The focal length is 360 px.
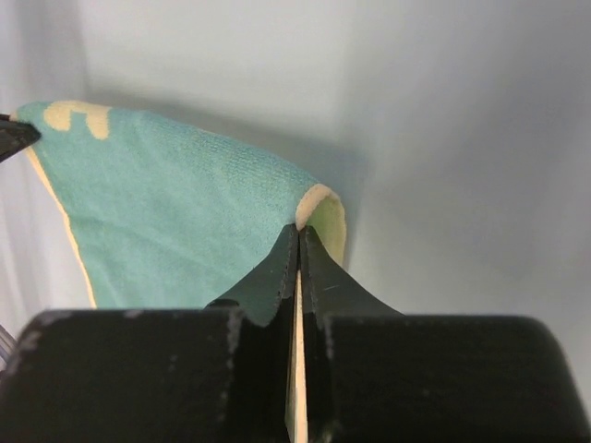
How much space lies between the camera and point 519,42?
142 mm

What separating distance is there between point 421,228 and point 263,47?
139 millimetres

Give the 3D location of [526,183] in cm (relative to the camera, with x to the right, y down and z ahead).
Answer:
(9.6, -1.5, 14.7)

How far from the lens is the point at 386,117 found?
0.176 meters

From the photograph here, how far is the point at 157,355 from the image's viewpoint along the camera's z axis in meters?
0.038

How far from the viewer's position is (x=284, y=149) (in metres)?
0.213

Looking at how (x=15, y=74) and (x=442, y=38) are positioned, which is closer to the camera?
(x=442, y=38)

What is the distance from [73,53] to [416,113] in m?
0.331

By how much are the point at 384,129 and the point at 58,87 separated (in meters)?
0.346

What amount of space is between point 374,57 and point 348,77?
0.016m

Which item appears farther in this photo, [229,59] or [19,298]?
[19,298]

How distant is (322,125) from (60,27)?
1.017 feet

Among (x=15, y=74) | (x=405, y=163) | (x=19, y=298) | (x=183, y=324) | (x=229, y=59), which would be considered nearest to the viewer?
(x=183, y=324)

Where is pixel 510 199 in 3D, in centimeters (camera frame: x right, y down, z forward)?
(9.1, -0.8, 15.1)

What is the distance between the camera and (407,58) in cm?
16.7

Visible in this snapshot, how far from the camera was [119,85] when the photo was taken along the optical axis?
0.298 m

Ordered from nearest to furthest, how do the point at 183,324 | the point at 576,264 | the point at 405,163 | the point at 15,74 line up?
the point at 183,324 → the point at 576,264 → the point at 405,163 → the point at 15,74

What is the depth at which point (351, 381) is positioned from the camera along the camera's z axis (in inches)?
1.44

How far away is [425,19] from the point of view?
16.1 cm

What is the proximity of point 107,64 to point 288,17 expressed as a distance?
0.620 ft

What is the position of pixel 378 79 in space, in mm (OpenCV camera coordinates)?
(40, -69, 176)

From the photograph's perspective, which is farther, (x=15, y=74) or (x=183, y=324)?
(x=15, y=74)

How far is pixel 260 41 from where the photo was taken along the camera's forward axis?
21.2 centimetres
